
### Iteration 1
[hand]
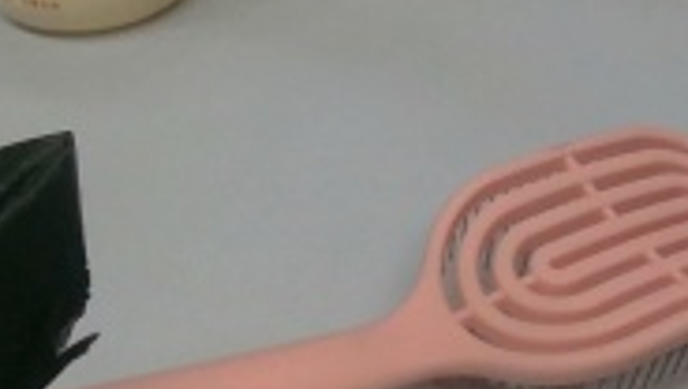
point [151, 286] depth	25 cm
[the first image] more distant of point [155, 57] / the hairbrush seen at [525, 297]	point [155, 57]
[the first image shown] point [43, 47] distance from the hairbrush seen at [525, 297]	26 cm

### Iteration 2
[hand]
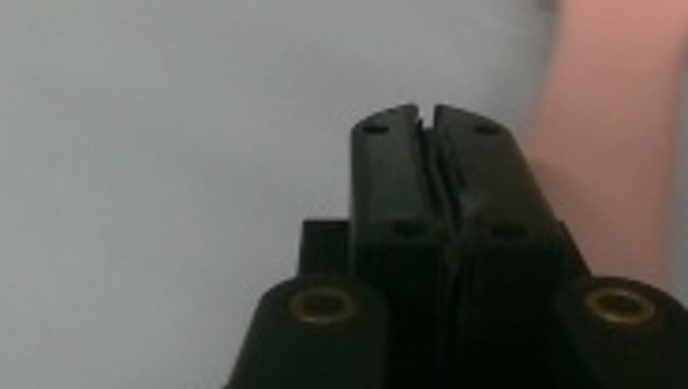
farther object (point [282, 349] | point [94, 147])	point [94, 147]

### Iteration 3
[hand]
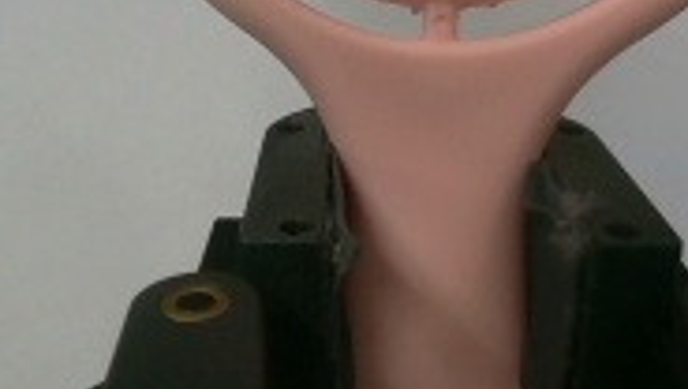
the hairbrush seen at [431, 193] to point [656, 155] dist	16 cm
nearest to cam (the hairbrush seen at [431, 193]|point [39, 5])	the hairbrush seen at [431, 193]
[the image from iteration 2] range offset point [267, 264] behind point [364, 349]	7 cm

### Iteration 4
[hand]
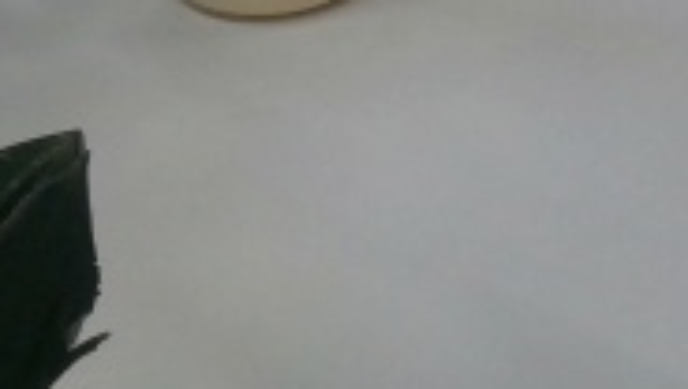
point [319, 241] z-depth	24 cm
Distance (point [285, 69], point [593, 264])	13 cm
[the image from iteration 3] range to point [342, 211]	9 cm
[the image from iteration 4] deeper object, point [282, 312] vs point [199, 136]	point [199, 136]
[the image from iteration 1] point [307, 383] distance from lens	19 cm
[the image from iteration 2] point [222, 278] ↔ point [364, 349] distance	7 cm
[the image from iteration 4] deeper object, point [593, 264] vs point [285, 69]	point [285, 69]
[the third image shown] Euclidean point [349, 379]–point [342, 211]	2 cm
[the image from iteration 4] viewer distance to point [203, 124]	28 cm
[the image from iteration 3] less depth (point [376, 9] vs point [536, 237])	point [536, 237]
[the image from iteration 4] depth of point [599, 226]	23 cm
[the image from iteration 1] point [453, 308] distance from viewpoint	22 cm
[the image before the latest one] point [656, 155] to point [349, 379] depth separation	14 cm
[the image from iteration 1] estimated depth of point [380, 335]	21 cm
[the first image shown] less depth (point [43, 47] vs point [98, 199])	point [98, 199]
